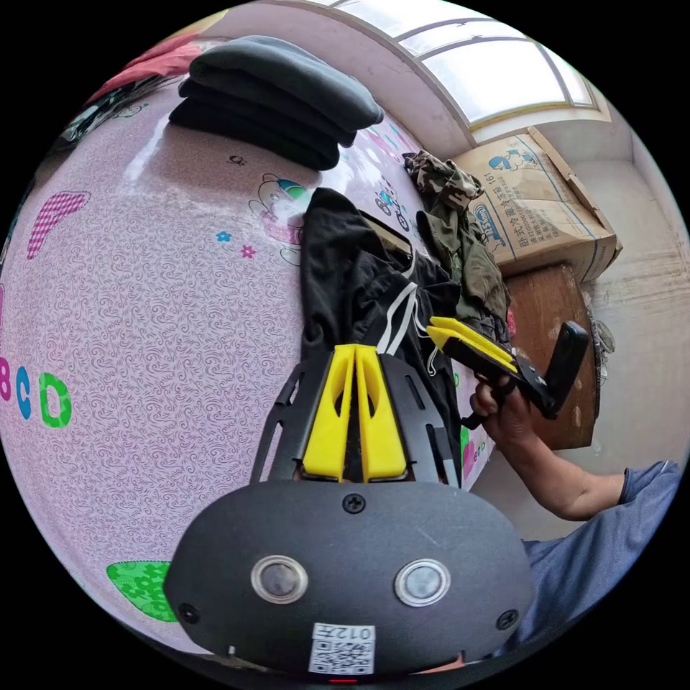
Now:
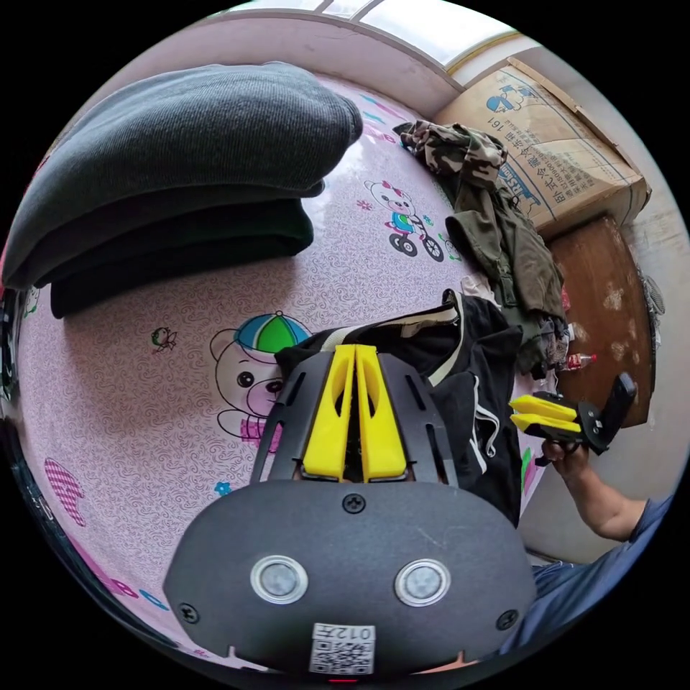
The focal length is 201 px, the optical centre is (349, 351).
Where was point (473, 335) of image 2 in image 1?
[421, 281]
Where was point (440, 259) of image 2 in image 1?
[406, 230]
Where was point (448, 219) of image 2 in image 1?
[418, 212]
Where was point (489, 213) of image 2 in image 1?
[453, 224]
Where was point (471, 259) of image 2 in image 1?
[430, 246]
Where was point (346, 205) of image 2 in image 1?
[354, 172]
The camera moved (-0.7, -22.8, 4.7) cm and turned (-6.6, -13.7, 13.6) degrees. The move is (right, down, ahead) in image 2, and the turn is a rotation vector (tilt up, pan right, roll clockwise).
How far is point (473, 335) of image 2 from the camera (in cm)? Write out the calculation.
Match in image 1: (421, 281)
Lens distortion: too large to triangulate
Depth ≈ 31.2 cm
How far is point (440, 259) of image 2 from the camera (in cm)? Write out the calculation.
Match in image 1: (406, 230)
Lens distortion: too large to triangulate
Depth ≈ 33.2 cm
